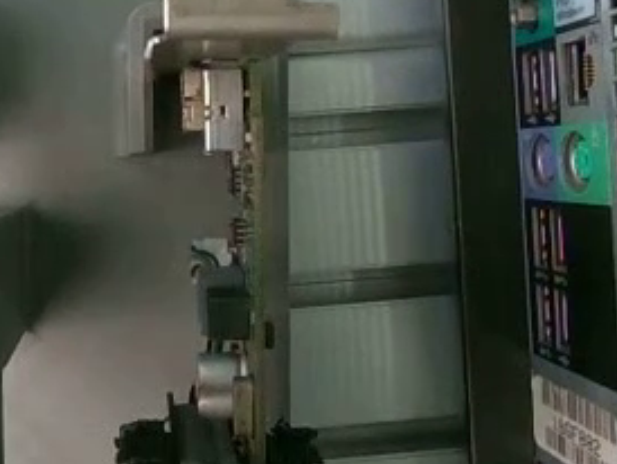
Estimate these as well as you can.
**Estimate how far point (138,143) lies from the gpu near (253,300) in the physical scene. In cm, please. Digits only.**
5.1

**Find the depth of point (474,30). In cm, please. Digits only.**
21.2

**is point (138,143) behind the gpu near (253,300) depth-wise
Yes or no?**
yes

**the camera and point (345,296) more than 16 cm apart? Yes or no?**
yes

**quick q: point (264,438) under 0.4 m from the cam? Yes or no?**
yes

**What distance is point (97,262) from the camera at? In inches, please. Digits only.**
8.4

